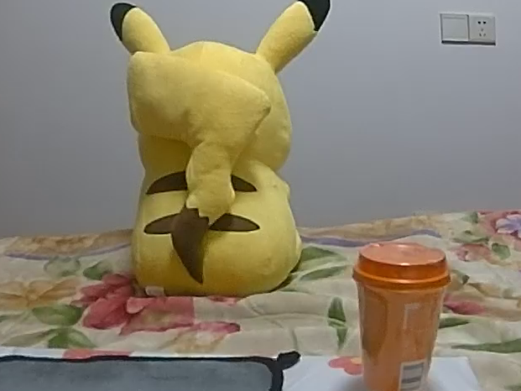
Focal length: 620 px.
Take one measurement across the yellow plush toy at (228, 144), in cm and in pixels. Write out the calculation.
Actual size ~ 34.5 cm
Endpoints: (222, 45), (238, 295)
Size in pixels = sqrt((238 - 222)**2 + (295 - 45)**2) = 251 px
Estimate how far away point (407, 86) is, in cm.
169.8
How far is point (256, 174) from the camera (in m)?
0.859
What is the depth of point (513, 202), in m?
1.775
